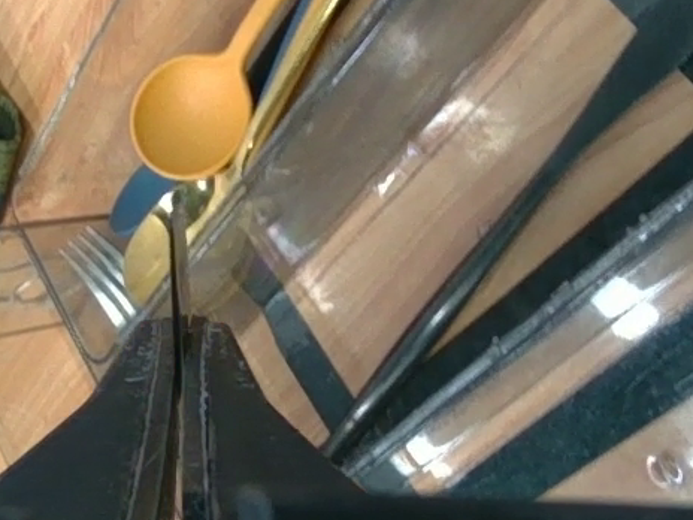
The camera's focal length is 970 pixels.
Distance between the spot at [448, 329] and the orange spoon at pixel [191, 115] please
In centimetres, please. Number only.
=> 11.1
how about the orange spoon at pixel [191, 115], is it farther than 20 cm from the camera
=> yep
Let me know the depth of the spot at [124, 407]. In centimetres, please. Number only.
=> 10.5
